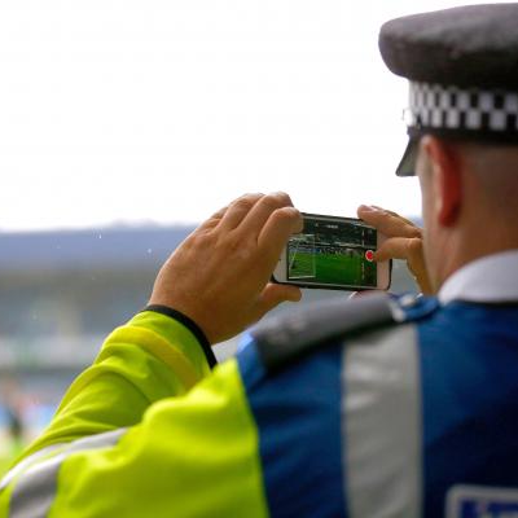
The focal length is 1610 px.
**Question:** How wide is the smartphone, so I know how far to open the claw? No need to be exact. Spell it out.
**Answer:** Seven centimetres

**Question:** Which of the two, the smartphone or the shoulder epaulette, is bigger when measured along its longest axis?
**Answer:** The shoulder epaulette

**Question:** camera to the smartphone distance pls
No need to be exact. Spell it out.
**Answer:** One hundred sixty-five centimetres

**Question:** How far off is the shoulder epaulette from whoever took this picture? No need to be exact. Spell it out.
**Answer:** One hundred thirty-one centimetres

